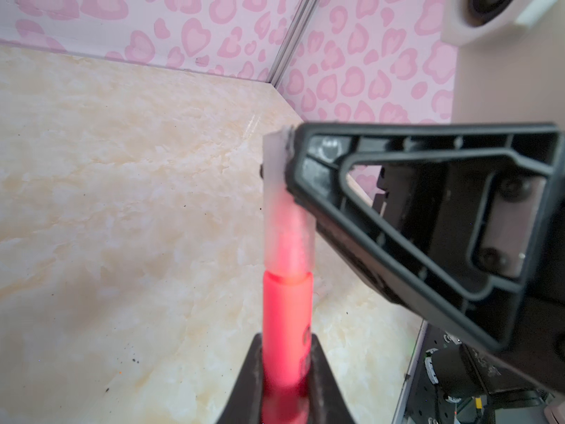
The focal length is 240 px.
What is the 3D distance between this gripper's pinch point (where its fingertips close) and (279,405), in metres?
0.03

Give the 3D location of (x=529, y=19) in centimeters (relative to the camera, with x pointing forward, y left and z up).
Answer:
(8.2, -8.6, 6.2)

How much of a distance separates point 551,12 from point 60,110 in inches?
18.54

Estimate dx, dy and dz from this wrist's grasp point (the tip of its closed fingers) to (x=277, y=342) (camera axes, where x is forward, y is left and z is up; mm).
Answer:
(-28, 1, 17)

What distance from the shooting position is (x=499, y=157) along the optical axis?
67 mm

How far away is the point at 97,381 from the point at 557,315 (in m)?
0.29

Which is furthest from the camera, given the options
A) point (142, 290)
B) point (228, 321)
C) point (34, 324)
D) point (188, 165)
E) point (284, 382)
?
point (188, 165)

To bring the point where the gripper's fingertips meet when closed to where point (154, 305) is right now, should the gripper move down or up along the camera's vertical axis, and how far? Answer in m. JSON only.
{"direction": "down", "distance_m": 0.042}

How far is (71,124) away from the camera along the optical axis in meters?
0.32

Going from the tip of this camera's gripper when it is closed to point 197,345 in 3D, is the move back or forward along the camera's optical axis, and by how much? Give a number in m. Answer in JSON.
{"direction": "forward", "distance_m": 0.157}

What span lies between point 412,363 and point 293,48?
0.80 meters

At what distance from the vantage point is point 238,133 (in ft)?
1.68

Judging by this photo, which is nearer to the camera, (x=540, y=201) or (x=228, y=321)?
(x=540, y=201)

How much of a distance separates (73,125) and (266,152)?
39.7 centimetres

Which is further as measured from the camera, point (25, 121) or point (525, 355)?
point (25, 121)

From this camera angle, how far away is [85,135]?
325 millimetres

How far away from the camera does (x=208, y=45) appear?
580mm

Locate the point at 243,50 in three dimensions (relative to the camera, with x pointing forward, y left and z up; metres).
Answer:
(0.651, 0.108, 0.415)

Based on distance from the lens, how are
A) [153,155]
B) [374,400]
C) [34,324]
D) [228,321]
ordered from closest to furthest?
1. [34,324]
2. [228,321]
3. [374,400]
4. [153,155]

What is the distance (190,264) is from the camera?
0.30 meters

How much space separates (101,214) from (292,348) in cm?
30.3

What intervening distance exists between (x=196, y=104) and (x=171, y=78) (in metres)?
0.08

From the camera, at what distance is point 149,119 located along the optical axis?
403mm

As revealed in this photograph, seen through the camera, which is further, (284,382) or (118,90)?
(118,90)

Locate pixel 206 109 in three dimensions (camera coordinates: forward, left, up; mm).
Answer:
(504, 161, 204)

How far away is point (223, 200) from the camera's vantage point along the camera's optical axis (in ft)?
1.26

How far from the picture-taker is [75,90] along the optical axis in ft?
1.18
